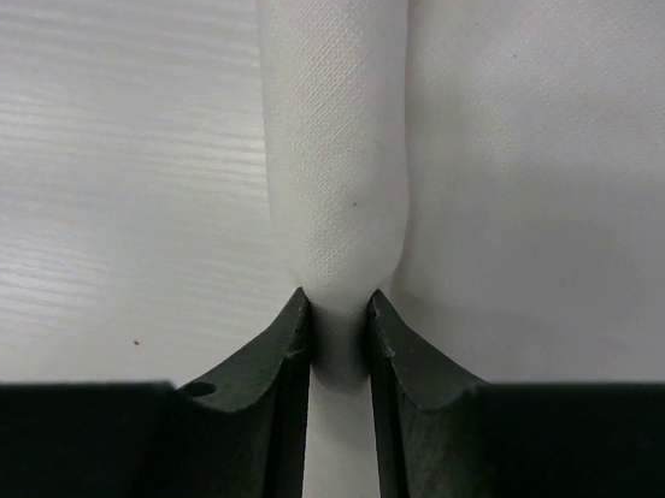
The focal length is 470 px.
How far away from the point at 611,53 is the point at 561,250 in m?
0.054

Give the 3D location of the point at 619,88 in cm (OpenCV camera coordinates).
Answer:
(7.4, -4.2, 11.8)

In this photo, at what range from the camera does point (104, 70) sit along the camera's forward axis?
5.89 inches

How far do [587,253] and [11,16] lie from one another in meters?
0.192

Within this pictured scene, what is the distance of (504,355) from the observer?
14.7cm

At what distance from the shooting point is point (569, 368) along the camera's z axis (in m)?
0.144

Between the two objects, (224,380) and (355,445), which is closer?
(224,380)

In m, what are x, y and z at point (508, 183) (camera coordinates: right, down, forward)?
(0.050, -0.018, 0.131)

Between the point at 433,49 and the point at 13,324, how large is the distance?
19.1 centimetres

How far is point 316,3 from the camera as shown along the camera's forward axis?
0.366 ft

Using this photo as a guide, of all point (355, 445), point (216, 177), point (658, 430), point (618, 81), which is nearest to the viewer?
point (658, 430)

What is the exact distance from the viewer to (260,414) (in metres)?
0.068

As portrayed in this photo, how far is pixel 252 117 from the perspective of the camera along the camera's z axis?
0.146m

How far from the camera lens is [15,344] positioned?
0.197m

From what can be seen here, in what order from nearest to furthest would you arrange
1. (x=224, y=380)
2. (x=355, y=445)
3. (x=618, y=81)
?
(x=224, y=380) < (x=618, y=81) < (x=355, y=445)

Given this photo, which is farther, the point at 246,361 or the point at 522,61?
the point at 522,61

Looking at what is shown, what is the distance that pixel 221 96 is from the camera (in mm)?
145

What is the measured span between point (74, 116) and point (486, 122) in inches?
5.19

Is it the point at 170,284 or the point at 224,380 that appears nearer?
the point at 224,380

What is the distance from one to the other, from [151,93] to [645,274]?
6.28 inches

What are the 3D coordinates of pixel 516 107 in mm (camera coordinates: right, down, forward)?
(49, -38, 123)

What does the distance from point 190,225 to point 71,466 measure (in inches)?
5.38

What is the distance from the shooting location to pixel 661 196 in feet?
0.412
